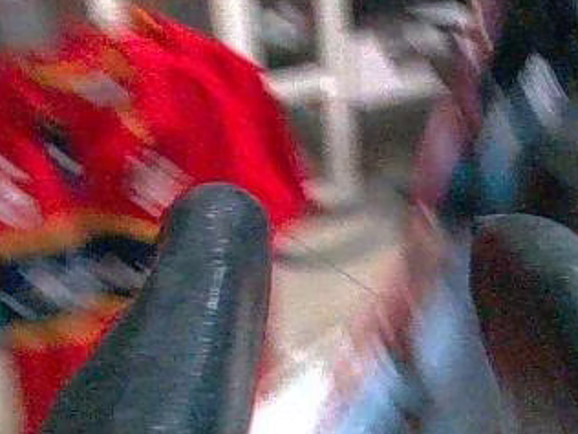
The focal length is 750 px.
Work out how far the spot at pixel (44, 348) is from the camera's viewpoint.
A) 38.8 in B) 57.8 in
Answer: A
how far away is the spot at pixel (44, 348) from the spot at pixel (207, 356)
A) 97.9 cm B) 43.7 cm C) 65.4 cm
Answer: A
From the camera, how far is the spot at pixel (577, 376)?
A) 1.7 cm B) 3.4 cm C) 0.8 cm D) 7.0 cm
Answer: D
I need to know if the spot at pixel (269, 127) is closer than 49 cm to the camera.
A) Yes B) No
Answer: B
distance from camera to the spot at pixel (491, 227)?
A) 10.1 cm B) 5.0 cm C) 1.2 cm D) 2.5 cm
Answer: A
